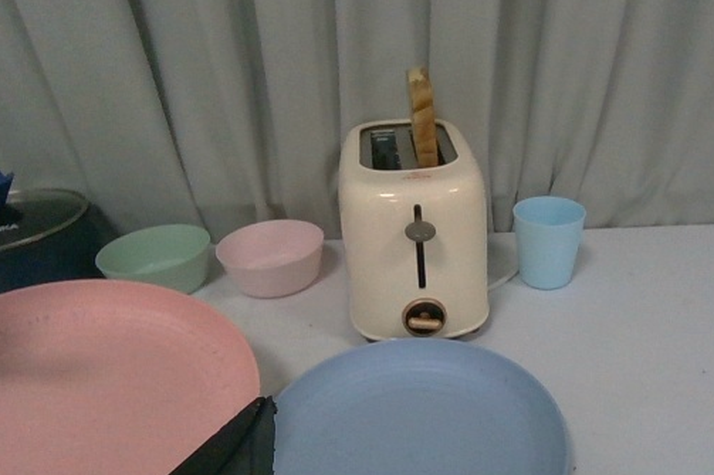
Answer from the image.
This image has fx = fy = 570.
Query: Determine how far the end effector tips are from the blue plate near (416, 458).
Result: about 13.1 in
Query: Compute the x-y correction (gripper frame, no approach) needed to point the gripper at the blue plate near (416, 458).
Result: 0.9 in to the left and 10.0 in down
